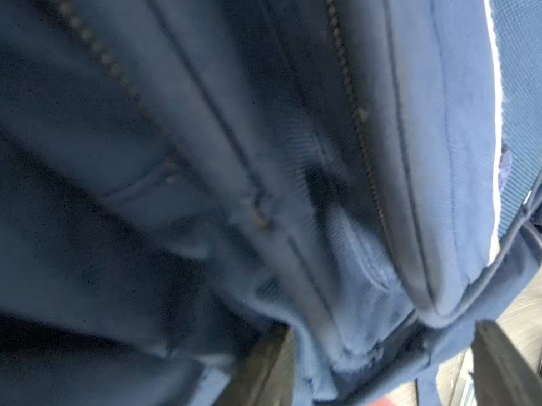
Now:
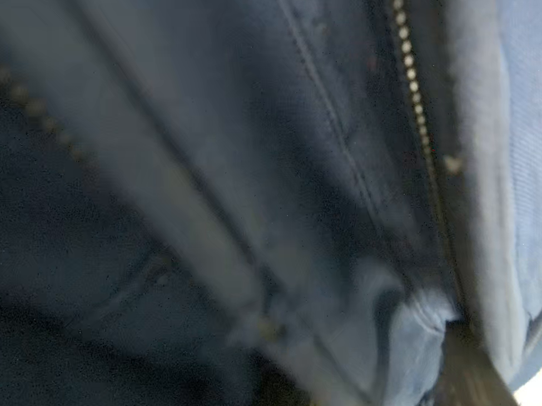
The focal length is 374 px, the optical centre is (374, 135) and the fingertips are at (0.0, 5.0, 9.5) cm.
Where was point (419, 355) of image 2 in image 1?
[370, 307]
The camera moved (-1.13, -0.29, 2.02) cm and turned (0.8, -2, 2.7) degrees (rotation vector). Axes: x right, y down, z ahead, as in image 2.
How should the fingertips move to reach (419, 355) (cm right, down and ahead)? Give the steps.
Match in image 1: (370, 307)
Lens distortion: small
With the camera's turn undone = (370, 307) rotated by (-0.8, 2, -2.7) degrees = (391, 313)
Parallax in y = 313 - 355 = -42 px
Pixels from centre = 313 - 135 = 178 px
Depth = (focal length * move down - pixels from centre * move ahead) / parallax = (374 * (-0.29) - 178 * 2.02) / (-42) = (-108.46 - 359.56) / (-42) = -468.02 / (-42) = 11.1 cm
Right of the camera ~ 1.3 cm
Down from the camera ~ 6.1 cm
Offset = (right, down, depth) - fingertips = (1.3, 6.1, 11.1) - (0.0, 5.0, 9.5) = (1.3, 1.1, 1.6) cm
If I closed now, would that point be between the fingertips? maybe
